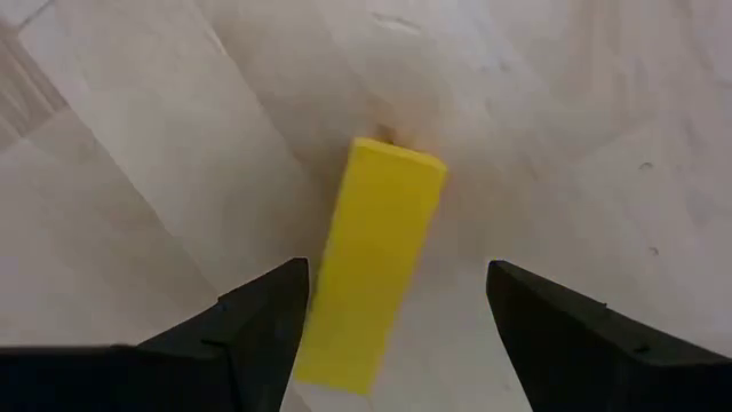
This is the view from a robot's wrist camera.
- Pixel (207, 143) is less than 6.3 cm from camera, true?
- No
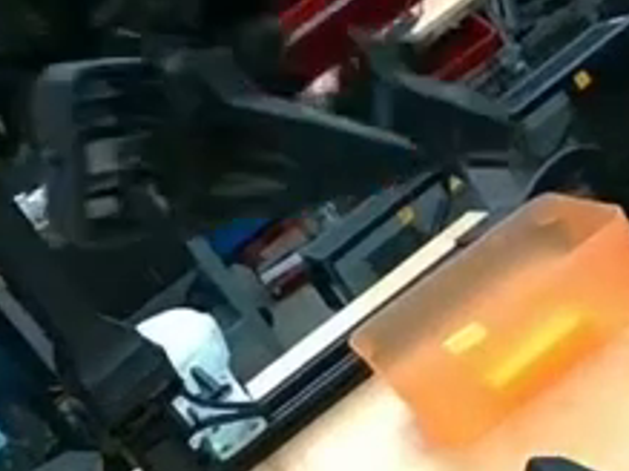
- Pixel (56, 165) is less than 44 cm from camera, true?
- Yes
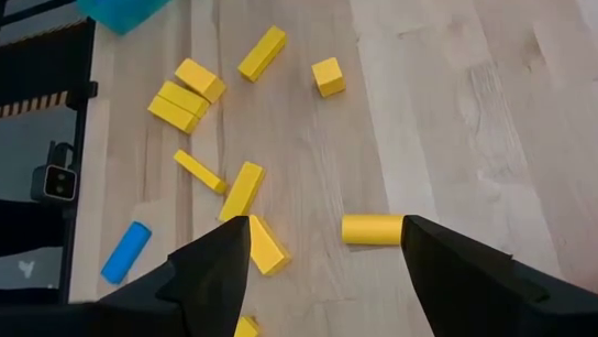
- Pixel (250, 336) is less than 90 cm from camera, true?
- Yes
